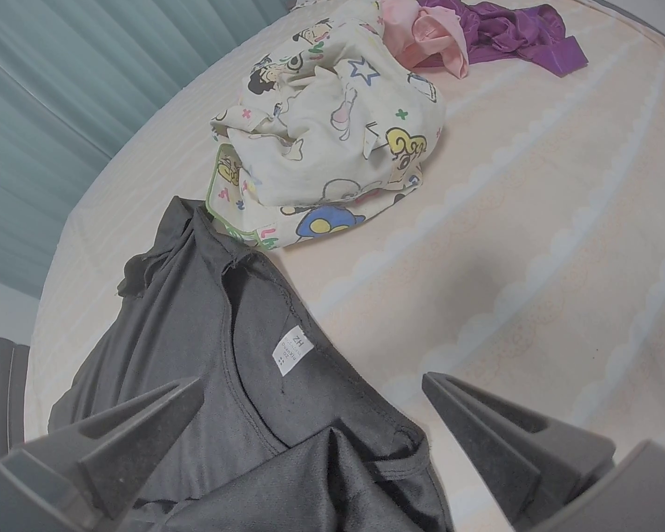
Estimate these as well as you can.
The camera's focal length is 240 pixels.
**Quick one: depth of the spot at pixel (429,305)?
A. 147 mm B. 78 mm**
A.

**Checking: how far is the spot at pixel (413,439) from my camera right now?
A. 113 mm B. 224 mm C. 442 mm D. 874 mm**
A.

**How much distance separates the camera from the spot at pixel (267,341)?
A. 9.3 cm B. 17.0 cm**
B.

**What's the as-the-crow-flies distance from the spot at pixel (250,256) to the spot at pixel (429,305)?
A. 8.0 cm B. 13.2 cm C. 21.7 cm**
B.

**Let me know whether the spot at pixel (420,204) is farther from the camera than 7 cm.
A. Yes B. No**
A.

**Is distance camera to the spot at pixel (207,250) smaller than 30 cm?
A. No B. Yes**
B.

